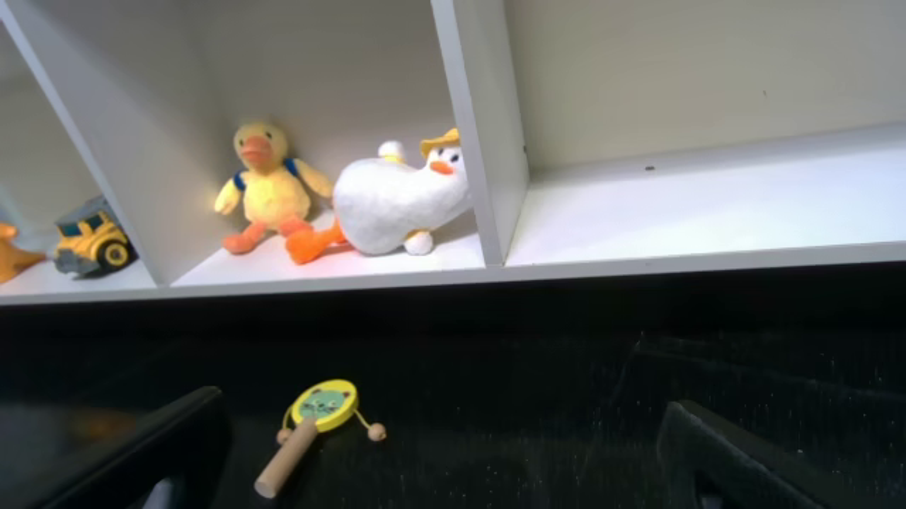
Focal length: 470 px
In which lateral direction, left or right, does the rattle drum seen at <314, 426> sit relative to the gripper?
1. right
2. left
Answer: 2. left
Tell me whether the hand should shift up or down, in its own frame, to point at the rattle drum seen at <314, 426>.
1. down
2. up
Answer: 1. down
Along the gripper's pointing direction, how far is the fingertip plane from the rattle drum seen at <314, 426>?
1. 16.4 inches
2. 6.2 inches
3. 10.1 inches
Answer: 2. 6.2 inches
